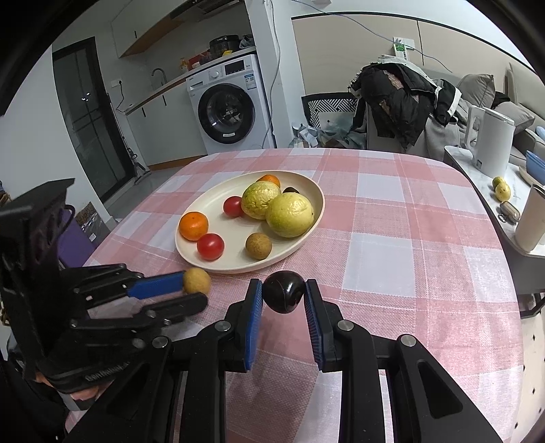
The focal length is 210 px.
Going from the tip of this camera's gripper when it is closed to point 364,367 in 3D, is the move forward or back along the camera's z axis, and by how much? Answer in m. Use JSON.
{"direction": "back", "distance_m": 0.076}

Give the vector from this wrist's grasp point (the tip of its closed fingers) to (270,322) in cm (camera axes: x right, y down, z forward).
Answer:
(-1.1, 4.0, 4.4)

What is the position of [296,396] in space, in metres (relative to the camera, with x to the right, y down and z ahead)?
(0.011, 0.120, 0.122)

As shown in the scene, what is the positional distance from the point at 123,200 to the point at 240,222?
2404 mm

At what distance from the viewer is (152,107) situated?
5.091 feet

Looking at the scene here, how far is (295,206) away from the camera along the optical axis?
21.4 cm

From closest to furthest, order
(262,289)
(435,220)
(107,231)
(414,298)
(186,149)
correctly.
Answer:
(262,289), (414,298), (435,220), (107,231), (186,149)

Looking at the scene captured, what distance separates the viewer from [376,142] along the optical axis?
0.970 m

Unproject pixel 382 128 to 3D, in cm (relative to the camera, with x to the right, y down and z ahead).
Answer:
(50.9, -54.3, 87.1)

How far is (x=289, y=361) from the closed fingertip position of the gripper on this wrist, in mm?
66

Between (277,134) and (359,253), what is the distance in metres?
1.439

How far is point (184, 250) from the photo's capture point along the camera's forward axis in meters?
0.234

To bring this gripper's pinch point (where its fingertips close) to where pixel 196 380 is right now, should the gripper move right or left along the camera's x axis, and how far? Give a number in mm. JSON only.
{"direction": "left", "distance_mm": 27}

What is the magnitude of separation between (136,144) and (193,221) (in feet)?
8.917

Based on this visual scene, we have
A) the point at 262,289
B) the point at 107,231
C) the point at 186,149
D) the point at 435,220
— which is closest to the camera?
the point at 262,289

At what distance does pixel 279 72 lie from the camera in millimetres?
1082

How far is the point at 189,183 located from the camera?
434 mm

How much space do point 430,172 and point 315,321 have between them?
0.373m

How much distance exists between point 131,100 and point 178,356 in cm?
298.8

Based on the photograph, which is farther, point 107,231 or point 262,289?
point 107,231

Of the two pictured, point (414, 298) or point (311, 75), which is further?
point (311, 75)

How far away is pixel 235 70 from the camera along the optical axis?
106.6 cm

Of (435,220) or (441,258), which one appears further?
(435,220)

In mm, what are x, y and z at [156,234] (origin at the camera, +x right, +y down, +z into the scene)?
(-214, -1, 309)

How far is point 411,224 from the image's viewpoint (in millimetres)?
225

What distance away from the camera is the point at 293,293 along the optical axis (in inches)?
4.62

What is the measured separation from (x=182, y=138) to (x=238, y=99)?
0.838 m
